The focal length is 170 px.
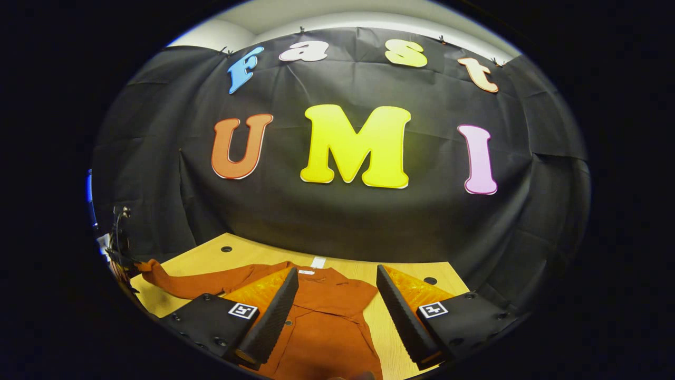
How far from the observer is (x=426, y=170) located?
1.728ft

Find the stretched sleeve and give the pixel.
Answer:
(200, 282)

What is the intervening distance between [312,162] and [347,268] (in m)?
0.469

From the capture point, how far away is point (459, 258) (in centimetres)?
57.8

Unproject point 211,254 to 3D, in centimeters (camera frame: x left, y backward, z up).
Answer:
(53.9, -51.8, -28.5)

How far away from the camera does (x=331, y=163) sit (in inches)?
22.07

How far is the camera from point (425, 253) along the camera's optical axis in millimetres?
597

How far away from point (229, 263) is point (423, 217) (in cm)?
75.8

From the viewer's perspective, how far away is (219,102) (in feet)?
1.972

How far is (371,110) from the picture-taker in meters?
0.538

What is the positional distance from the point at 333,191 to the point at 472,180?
54.6cm

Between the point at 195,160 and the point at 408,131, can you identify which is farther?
the point at 195,160

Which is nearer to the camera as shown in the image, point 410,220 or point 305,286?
point 305,286

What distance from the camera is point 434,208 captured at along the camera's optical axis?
0.537 metres

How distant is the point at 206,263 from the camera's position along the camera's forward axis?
0.447m

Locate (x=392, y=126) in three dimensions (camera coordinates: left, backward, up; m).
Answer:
(-0.188, -0.527, 0.272)

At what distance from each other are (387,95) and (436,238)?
0.670 m

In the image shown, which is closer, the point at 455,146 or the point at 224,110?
the point at 455,146
